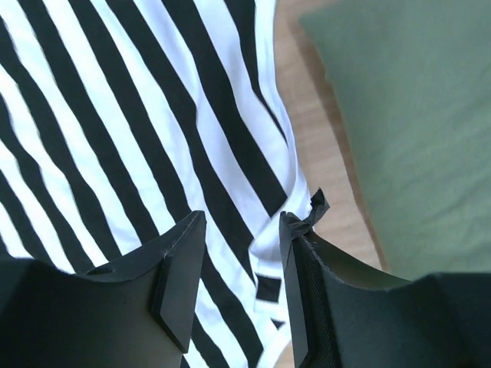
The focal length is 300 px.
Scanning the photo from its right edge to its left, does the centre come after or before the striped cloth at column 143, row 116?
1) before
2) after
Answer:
1
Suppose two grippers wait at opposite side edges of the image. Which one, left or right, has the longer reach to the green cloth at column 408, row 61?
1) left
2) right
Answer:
1
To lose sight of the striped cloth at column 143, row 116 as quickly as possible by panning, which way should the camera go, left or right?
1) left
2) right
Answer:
2
